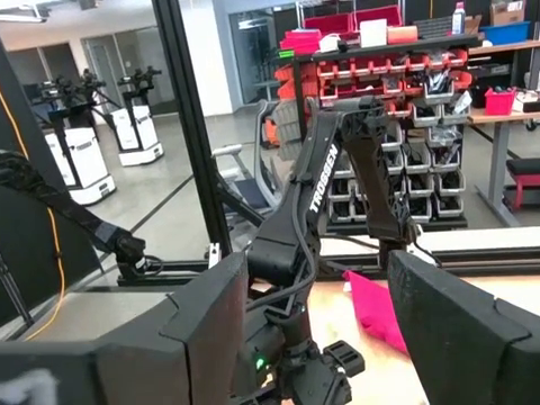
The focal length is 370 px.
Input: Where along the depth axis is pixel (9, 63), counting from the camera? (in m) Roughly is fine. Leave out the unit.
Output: 2.1
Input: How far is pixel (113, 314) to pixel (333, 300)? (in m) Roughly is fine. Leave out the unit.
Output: 1.8
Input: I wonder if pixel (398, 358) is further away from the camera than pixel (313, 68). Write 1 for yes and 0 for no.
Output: 0
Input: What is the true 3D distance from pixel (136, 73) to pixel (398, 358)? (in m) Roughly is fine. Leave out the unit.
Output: 4.8
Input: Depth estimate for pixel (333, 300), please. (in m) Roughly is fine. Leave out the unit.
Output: 0.7
